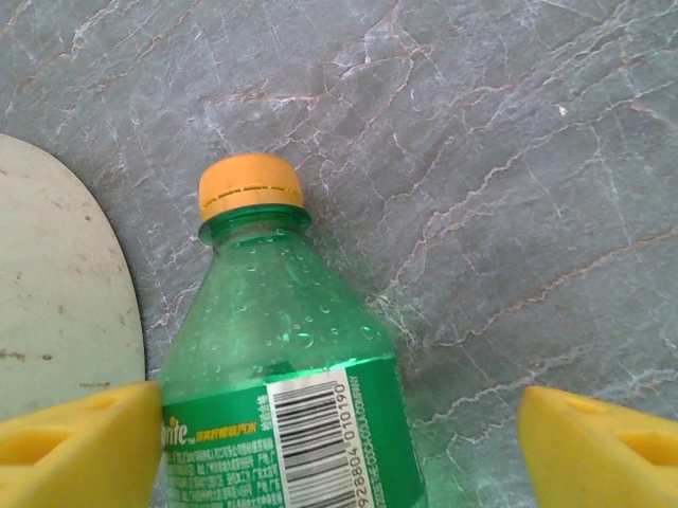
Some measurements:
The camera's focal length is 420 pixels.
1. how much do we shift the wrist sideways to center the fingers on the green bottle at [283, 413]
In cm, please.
left: 1.2 cm
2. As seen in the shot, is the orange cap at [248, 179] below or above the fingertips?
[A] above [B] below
A
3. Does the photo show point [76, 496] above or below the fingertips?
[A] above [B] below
B
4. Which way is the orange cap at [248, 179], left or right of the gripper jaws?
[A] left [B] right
A
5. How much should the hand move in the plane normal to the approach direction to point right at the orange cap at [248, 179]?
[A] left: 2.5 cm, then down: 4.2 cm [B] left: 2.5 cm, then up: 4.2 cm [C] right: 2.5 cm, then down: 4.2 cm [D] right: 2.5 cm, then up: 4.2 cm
B
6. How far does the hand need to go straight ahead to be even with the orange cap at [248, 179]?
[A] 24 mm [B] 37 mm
B
